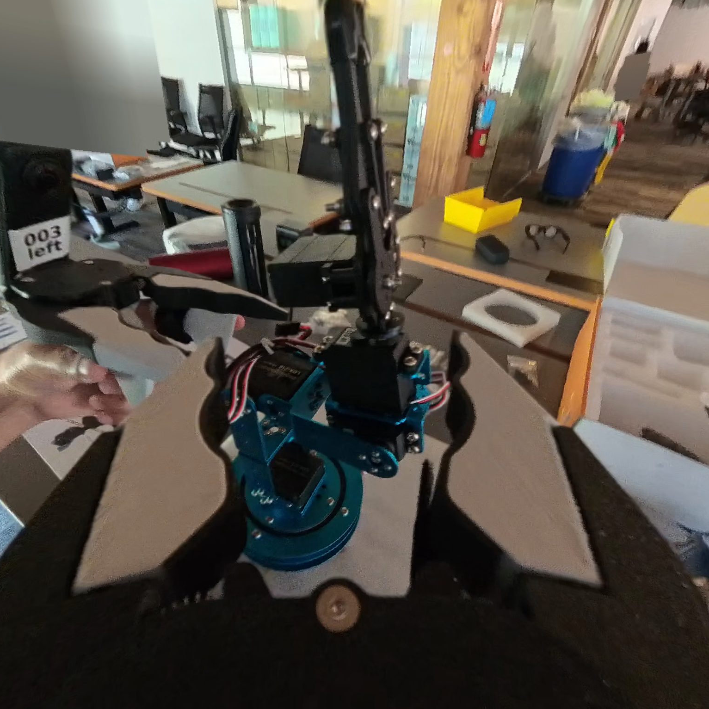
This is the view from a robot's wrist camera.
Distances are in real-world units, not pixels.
(1) Please estimate how far the spot at pixel (88, 476) lies from the spot at pixel (150, 288). A rough figure will do. Say it as you would aloud.
Solution: nine inches
(2) What's the distance to the spot at pixel (286, 104) from the camera position? A rough figure will do. Say it as you would aloud.
Solution: one hundred eighty-four inches
(3) Between the spot at pixel (362, 468) and the spot at pixel (88, 476), which is further from where the shot was taken?
Solution: the spot at pixel (362, 468)
